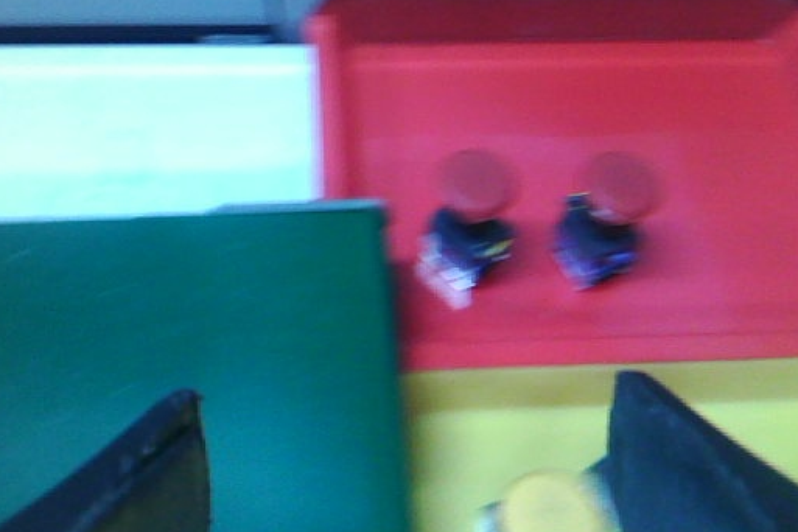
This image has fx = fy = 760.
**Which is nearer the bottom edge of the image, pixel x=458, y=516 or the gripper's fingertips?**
pixel x=458, y=516

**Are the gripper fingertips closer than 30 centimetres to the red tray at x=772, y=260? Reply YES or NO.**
NO

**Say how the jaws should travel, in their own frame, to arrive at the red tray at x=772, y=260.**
20.7 centimetres to the right, 9.5 centimetres down, 29.7 centimetres forward

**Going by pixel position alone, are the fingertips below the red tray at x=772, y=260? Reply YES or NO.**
YES

